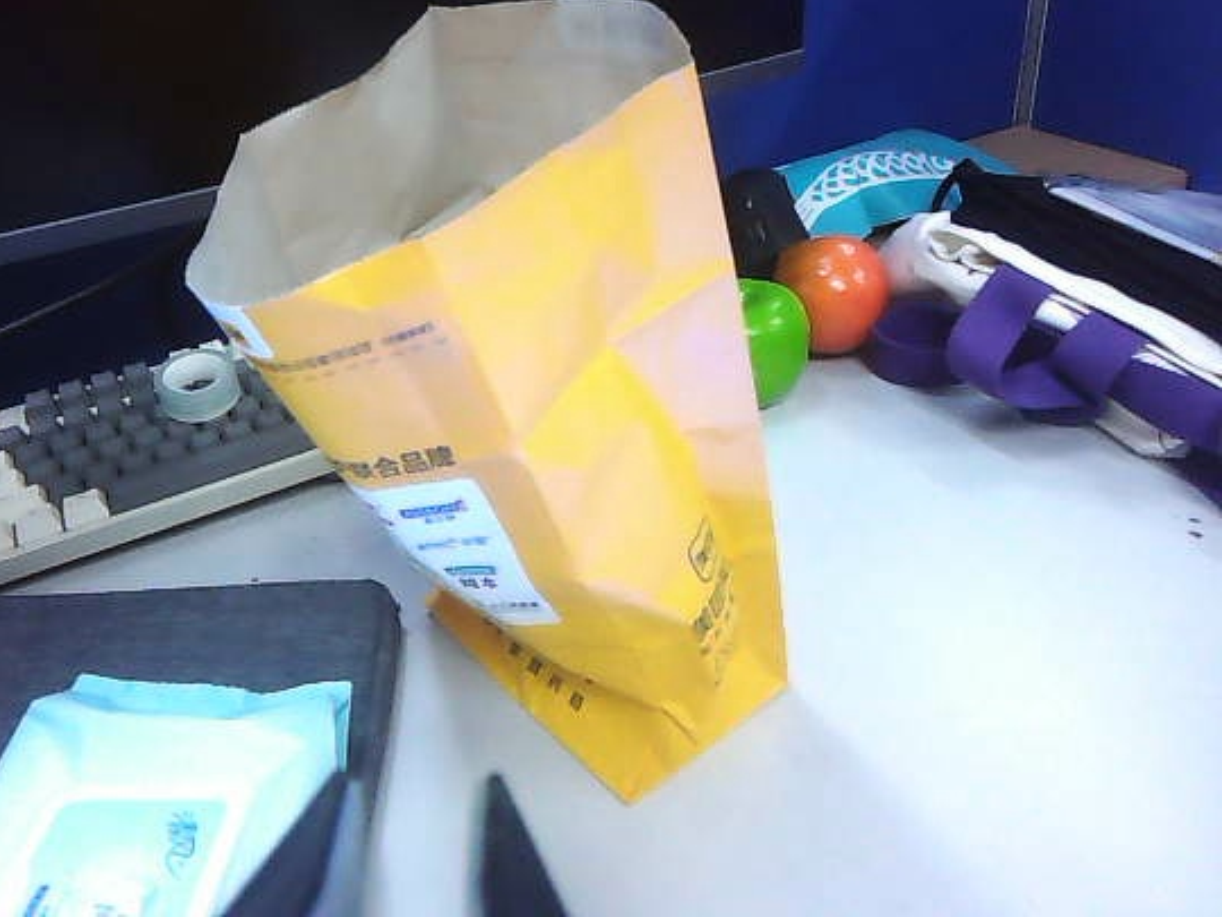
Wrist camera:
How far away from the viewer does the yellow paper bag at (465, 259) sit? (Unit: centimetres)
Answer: I'd say 24.9 centimetres.
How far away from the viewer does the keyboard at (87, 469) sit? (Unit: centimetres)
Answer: I'd say 58.0 centimetres.
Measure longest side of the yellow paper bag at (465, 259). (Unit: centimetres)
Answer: It measures roughly 26.5 centimetres.
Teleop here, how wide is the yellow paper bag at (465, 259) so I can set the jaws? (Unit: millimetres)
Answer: It's about 134 millimetres across.
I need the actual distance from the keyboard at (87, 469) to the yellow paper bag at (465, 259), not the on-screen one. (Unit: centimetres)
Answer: About 41.0 centimetres apart.
